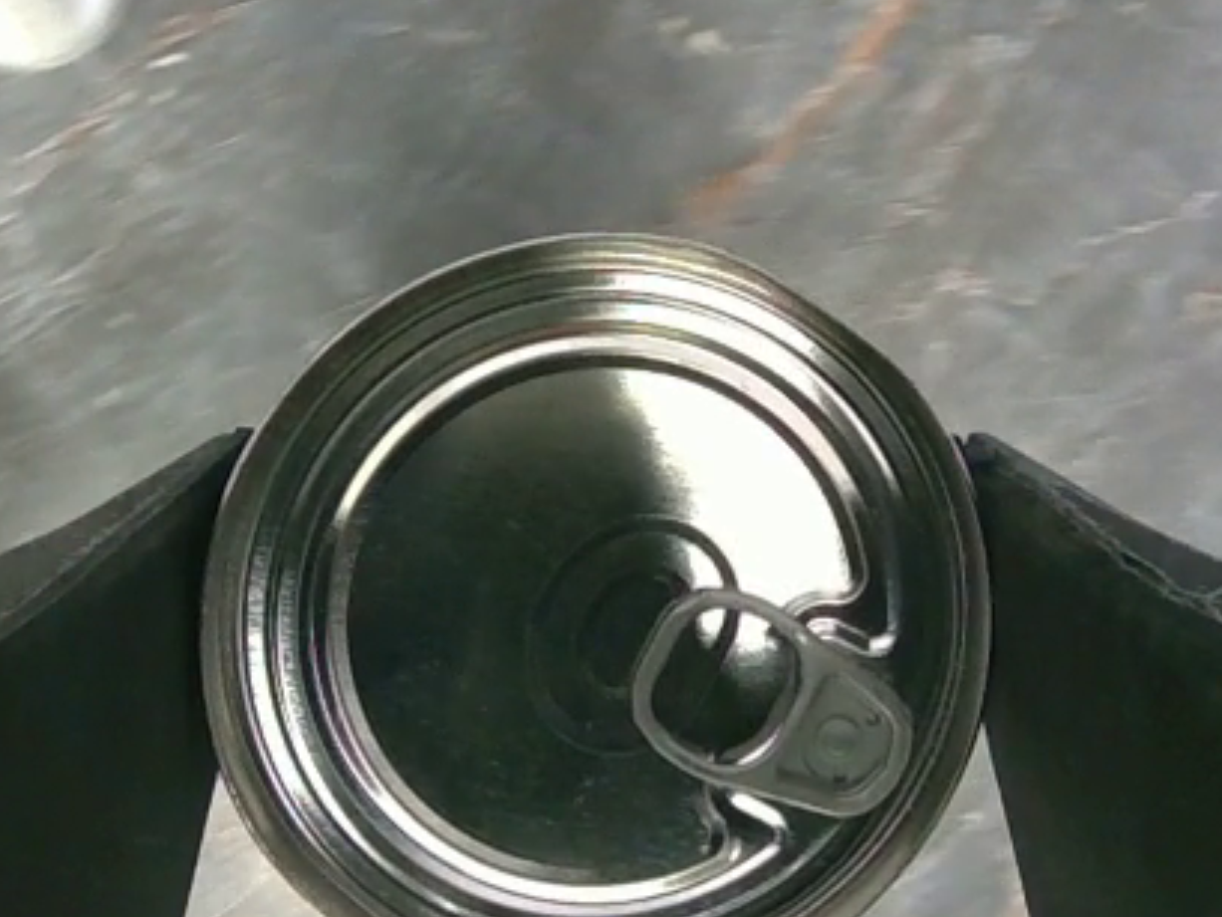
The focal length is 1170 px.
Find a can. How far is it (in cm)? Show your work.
Pixel: (596, 631)
Edges: (291, 394), (904, 867)
Apparent span = √((904 − 291)² + (867 − 394)²) = 774 px
Physical span ≈ 7.5 cm
Depth = focal length × physical span / apparent span = 1170 × 7.5 / 774 = 11.3 cm
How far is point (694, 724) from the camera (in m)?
0.113
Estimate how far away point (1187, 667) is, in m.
0.079
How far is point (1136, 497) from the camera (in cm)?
24.5
